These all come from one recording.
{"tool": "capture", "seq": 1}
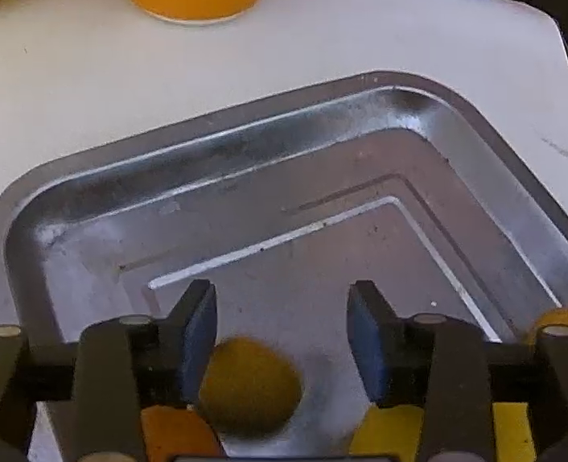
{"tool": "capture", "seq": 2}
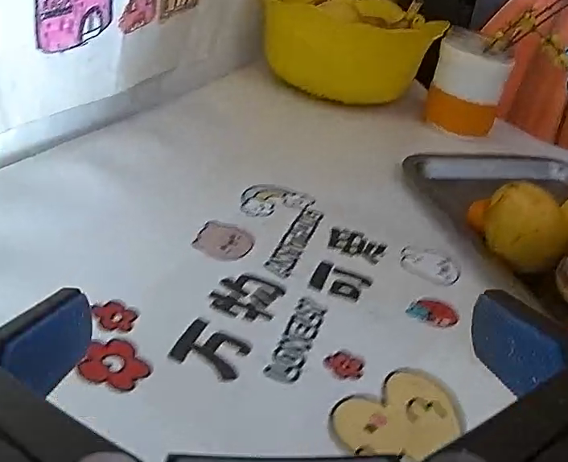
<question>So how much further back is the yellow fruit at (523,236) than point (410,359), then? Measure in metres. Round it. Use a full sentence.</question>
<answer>Behind point (410,359), at a greater camera distance, sits the yellow fruit at (523,236), by 0.07 metres.</answer>
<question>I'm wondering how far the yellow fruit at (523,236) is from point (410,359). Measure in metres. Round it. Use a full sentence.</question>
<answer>A string stretched from point (410,359) to the yellow fruit at (523,236) would measure 0.12 metres.</answer>
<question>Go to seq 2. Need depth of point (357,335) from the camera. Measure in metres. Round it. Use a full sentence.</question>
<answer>The estimated depth of point (357,335) from the camera is 0.29 metres.</answer>
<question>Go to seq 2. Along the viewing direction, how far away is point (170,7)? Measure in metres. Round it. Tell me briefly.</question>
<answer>In camera coordinates, point (170,7) has a depth of 0.43 metres.</answer>
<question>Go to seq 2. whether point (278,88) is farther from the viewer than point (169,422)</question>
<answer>Yes</answer>
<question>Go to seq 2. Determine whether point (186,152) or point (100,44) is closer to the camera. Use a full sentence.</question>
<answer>For point (186,152) versus point (100,44), closer to the camera is point (100,44).</answer>
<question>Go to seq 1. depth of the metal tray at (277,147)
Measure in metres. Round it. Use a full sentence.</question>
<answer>The estimated depth of the metal tray at (277,147) from the camera is 0.23 metres.</answer>
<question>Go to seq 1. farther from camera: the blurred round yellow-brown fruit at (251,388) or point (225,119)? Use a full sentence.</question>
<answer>Of the blurred round yellow-brown fruit at (251,388) and point (225,119), the one sitting further away is point (225,119).</answer>
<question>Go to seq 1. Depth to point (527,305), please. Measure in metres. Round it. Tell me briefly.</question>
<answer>The scene depth at point (527,305) is 0.20 metres.</answer>
